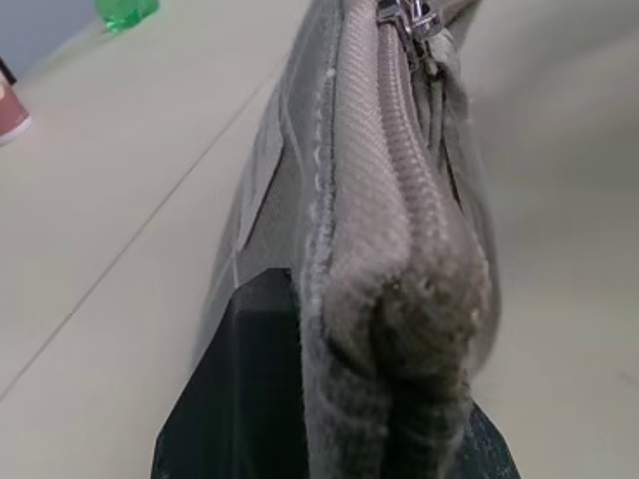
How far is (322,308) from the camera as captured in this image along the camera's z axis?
5.8 centimetres

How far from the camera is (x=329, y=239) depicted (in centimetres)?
6.2

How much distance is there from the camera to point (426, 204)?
0.063m

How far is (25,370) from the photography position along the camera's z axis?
27.5cm

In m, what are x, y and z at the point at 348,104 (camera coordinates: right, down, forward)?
(0.003, -0.015, 0.075)

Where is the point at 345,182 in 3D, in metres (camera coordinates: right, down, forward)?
(0.002, -0.005, 0.066)

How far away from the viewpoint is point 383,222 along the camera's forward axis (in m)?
0.061

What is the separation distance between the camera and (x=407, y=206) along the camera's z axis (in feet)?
0.205

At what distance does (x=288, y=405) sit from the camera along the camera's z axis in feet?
0.211

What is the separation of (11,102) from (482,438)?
57.8 centimetres

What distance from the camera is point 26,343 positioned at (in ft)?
0.953

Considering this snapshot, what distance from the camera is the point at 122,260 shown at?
0.312 metres

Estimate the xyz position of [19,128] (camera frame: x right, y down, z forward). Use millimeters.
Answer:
(-262, -97, 569)
